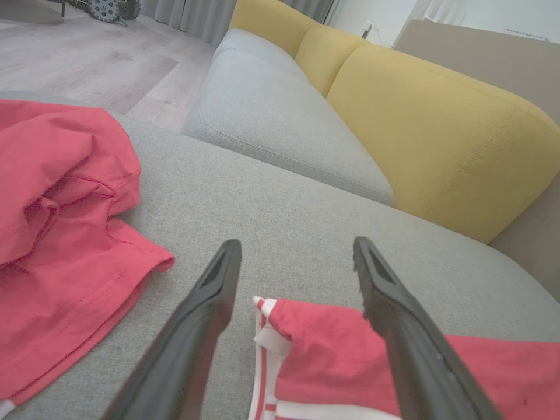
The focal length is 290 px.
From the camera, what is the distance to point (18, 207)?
167mm

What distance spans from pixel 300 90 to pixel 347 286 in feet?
3.646

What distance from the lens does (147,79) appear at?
1621mm

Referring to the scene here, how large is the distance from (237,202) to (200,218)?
2.32 inches

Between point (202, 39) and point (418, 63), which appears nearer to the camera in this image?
point (418, 63)

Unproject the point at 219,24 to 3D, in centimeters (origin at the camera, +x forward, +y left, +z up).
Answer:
(320.9, 66.1, 203.5)

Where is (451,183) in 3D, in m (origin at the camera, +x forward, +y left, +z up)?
(0.704, -0.438, 0.068)

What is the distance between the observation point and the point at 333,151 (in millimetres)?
744

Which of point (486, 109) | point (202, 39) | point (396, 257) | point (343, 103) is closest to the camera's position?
point (396, 257)

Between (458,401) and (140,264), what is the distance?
0.197 metres

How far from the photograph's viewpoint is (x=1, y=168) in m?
0.190

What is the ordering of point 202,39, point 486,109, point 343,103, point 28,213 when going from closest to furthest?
point 28,213 → point 486,109 → point 343,103 → point 202,39

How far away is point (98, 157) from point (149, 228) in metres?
0.068

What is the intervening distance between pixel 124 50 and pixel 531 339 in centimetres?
233.4

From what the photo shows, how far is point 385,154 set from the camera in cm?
95.5

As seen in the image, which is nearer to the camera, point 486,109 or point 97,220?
point 97,220

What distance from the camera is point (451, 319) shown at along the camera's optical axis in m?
0.321

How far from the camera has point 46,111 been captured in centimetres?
26.7

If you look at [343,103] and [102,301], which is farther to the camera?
[343,103]

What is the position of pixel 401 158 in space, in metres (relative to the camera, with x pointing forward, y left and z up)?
(0.875, -0.376, 0.159)

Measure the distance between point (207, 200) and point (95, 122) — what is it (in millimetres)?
123

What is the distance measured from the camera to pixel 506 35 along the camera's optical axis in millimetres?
1014

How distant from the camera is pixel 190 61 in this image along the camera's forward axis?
7.643 ft
